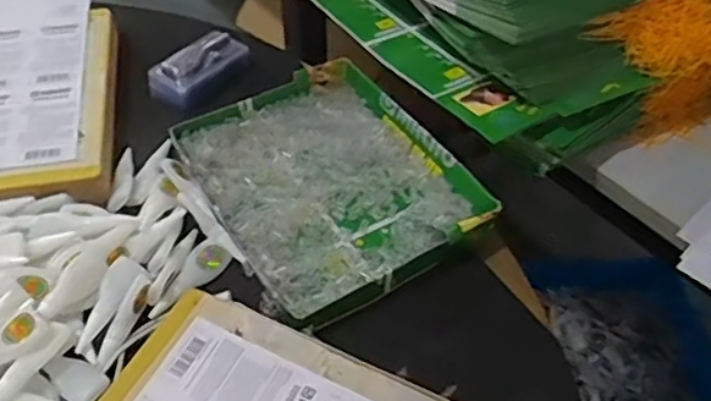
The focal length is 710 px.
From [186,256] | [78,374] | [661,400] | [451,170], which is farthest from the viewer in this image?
[661,400]

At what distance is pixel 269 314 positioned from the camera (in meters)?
0.56

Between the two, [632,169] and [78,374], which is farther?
[632,169]

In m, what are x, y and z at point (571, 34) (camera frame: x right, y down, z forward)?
(0.196, -0.151, 0.653)

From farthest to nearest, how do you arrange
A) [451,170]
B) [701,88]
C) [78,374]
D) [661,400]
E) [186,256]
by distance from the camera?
[661,400], [701,88], [451,170], [186,256], [78,374]

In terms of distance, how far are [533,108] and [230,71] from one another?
0.33 metres

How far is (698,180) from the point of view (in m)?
0.70

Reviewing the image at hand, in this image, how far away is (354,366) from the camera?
51.9cm

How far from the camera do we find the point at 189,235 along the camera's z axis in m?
0.63

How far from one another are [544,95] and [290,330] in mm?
312

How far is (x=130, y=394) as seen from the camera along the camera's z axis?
0.50 metres

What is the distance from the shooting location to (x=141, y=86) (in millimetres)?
776

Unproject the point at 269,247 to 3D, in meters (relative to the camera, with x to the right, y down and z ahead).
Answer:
(-0.075, 0.041, 0.620)

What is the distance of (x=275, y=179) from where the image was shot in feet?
2.25

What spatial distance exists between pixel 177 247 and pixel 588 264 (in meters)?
1.09

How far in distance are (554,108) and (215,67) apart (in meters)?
0.36

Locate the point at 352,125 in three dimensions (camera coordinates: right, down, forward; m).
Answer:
(-0.003, -0.077, 0.729)

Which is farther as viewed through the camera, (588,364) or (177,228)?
(588,364)

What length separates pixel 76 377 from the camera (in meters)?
0.54

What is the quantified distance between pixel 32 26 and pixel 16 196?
253 mm

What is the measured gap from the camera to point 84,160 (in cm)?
64.6

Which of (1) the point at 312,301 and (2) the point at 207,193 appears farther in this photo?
(2) the point at 207,193

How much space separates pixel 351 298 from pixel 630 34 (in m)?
0.35
